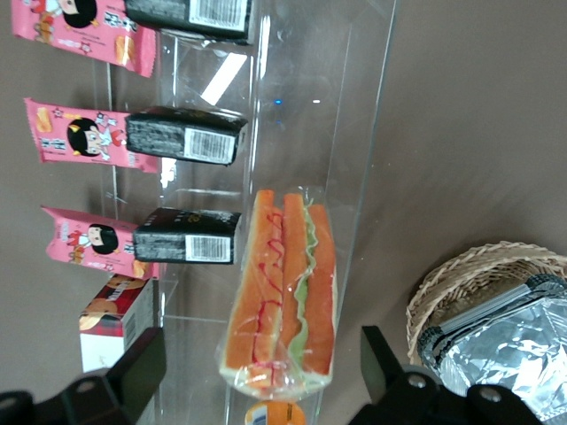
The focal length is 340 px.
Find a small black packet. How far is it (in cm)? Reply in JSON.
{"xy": [174, 235], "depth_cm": 24.3}
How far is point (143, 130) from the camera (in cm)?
21.7
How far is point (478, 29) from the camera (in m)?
0.320
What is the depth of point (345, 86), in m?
0.340
